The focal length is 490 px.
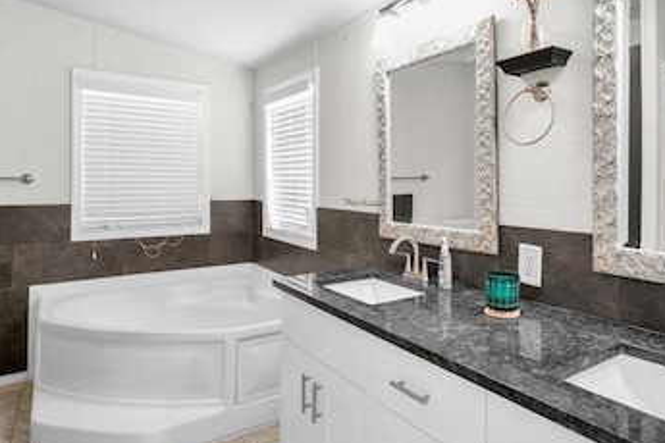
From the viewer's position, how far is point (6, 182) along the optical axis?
3.26 metres

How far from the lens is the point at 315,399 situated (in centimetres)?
191

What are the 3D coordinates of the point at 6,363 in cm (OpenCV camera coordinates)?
(-199, 85, 338)

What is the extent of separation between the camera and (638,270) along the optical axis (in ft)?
4.36

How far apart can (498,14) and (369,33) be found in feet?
2.85

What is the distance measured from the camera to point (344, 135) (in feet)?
9.07

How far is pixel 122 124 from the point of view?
3.54 meters

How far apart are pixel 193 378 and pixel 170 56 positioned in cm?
228

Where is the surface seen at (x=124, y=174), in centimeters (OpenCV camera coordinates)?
(-143, -35, 359)

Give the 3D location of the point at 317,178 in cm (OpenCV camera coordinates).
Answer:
(-8, -28, 307)

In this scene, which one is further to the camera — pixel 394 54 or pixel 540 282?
pixel 394 54

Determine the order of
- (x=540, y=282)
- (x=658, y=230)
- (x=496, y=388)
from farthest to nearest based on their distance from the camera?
1. (x=540, y=282)
2. (x=658, y=230)
3. (x=496, y=388)

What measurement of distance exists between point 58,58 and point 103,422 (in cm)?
226

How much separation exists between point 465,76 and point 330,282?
1.04m

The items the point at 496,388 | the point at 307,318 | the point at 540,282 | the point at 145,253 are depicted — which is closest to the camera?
the point at 496,388

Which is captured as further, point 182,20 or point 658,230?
point 182,20

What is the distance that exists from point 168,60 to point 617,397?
349 centimetres

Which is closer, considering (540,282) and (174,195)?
(540,282)

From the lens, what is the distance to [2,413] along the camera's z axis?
3.05 m

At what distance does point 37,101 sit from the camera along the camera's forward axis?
3285 mm

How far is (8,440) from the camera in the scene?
9.04 ft

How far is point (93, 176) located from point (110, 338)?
132 cm

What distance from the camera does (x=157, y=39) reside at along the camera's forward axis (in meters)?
3.55
